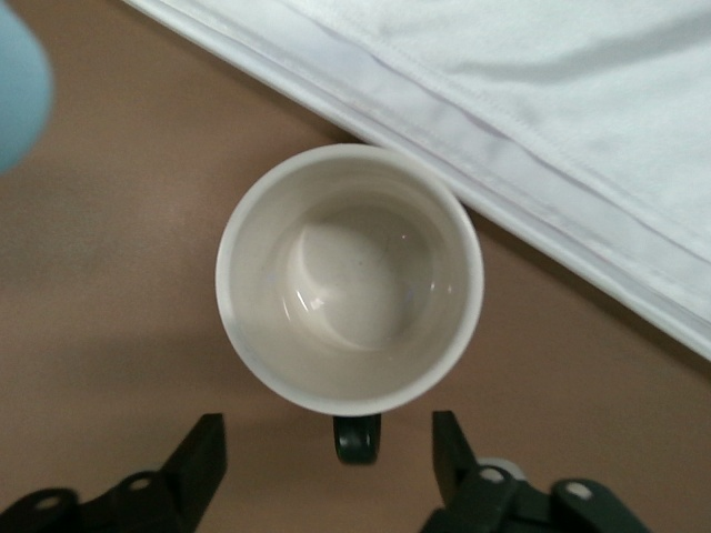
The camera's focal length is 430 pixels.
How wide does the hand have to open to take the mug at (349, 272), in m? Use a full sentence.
Measured across, the mug at (349, 272) comes to 0.103 metres.
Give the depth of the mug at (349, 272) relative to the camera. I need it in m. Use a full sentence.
Measured from the camera, the mug at (349, 272) is 0.218 metres away.
